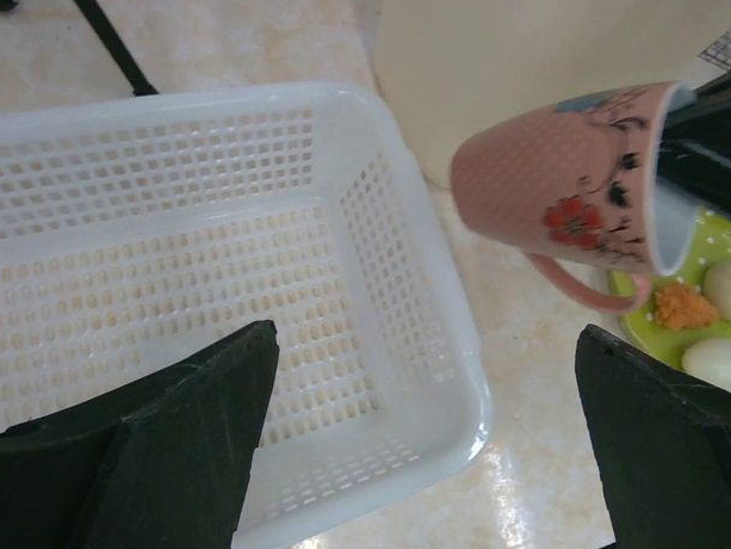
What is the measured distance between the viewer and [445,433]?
30.9cm

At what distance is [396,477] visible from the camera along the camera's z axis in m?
0.282

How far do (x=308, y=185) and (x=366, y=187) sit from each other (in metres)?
0.073

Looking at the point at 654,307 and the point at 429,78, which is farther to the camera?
the point at 654,307

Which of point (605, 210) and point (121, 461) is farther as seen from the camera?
point (605, 210)

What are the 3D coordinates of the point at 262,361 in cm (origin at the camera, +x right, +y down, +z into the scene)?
(-2.7, 2.3, 14.1)

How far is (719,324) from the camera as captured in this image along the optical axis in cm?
45.5

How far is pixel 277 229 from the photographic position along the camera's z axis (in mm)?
419

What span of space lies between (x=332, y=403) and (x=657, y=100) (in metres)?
0.294

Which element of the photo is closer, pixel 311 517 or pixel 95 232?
pixel 311 517

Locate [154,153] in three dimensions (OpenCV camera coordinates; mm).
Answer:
(-136, -79, 349)

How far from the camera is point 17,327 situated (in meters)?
0.370

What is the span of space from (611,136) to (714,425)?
5.62 inches

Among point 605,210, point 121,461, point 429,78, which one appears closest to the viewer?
point 121,461

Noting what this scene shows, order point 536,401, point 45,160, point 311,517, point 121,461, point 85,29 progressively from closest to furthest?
point 121,461 < point 311,517 < point 45,160 < point 536,401 < point 85,29

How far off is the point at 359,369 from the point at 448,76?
0.729ft

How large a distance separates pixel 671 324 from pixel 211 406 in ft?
1.440

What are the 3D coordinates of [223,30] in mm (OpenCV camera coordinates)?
(-125, -217, 471)

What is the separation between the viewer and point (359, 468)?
314mm

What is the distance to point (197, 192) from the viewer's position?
390 millimetres

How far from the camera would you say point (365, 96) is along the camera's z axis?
13.81 inches

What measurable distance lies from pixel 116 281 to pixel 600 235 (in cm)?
33.3

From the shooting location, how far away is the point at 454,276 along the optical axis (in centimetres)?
32.3
